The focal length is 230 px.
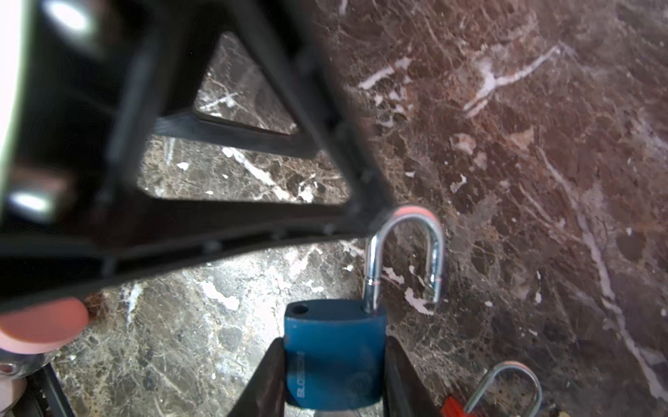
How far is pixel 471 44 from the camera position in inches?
6.25

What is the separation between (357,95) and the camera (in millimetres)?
164

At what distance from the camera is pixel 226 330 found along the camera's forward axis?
162 mm

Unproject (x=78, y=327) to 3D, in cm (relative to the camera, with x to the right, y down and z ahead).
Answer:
(-17.7, 7.2, 16.3)

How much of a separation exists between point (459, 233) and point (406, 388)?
11.5 cm

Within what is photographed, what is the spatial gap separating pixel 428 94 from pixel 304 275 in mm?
143

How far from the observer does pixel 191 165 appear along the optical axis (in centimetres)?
17.4

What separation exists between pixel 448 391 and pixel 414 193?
0.385ft

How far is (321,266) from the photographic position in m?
0.16

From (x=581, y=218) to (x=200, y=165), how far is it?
25.6 centimetres

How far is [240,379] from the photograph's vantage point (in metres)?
0.16

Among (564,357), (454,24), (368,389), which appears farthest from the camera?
(454,24)

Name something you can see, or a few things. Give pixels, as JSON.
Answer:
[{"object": "blue padlock", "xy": [334, 353]}, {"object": "shackle", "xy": [416, 211]}]

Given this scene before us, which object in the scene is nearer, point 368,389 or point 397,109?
point 368,389

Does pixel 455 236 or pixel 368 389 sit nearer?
pixel 368 389

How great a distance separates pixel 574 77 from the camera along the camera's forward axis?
150 mm

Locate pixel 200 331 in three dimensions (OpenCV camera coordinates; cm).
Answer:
(-9.2, 7.6, 16.4)

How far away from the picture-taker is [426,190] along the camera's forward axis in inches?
6.10
